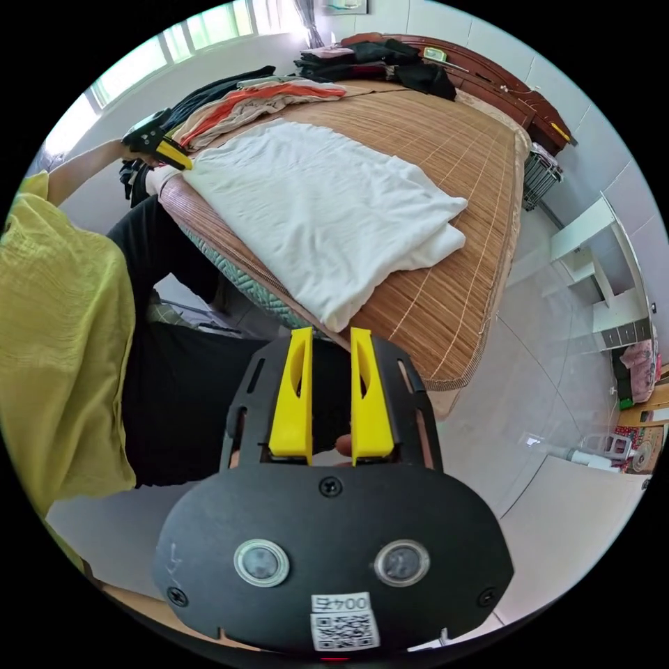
As for the spot at (348, 306) and the spot at (489, 348), the farther away is the spot at (489, 348).
The photo places the spot at (458, 373) at a depth of 8.1 inches.
In the real scene, the spot at (489, 348) and the spot at (237, 419) are separated by 44.3 inches, point to point.
Measured from the camera, the farther of the spot at (374, 369) and the spot at (281, 300) is the spot at (281, 300).
Along the camera's viewing axis, the spot at (237, 419) is 2.6 inches out.
The depth of the spot at (353, 231) is 9.1 inches.
Measured point to point, the spot at (353, 231) and the spot at (458, 373) are 8.8 inches apart.
The 3D distance between the spot at (374, 369) and the spot at (281, 300) comes to 7.6 inches.
